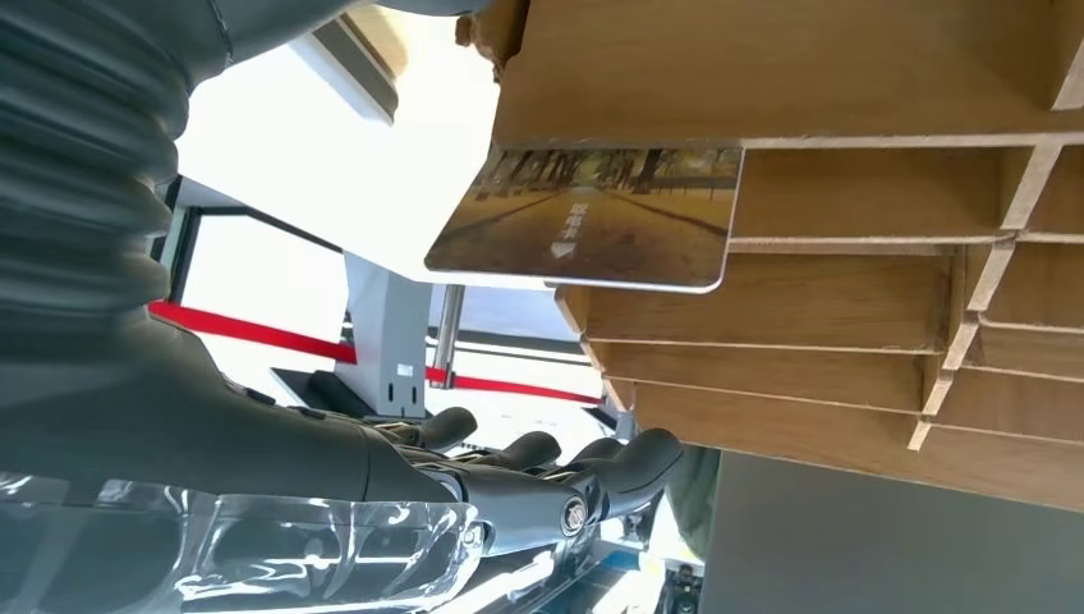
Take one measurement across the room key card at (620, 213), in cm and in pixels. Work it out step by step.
Real size ≈ 5.2 cm
Edge pixels: (460, 203), (728, 221)
Size in the image = √((728 - 460)² + (221 - 203)²) = 269 px
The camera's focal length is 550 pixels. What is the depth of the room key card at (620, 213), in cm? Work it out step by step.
Distance = focal length × real size / size in the image = 550 × 5.2 / 269 = 10.6 cm
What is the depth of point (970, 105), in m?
0.087
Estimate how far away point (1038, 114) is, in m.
0.083
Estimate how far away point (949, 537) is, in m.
0.243
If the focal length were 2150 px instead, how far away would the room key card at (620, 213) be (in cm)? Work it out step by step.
Distance = focal length × real size / size in the image = 2150 × 5.2 / 269 = 41.6 cm
